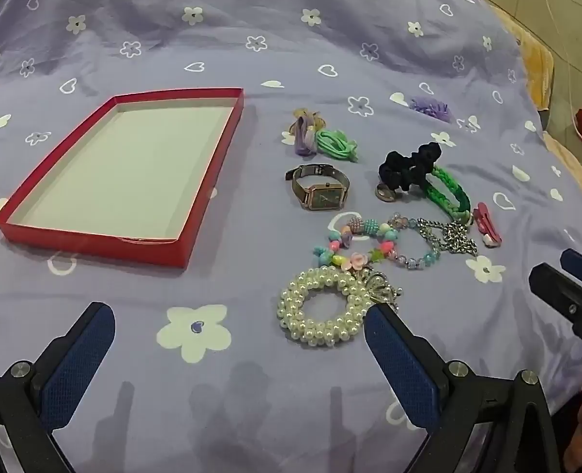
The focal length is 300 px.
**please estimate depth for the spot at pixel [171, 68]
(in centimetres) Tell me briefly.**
43 cm.

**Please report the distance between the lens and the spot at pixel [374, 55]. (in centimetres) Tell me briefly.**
About 55 cm from the camera.

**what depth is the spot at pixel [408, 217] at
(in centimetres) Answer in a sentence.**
I'd estimate 28 cm.

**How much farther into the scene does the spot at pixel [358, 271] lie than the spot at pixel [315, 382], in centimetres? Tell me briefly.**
6 cm, approximately.

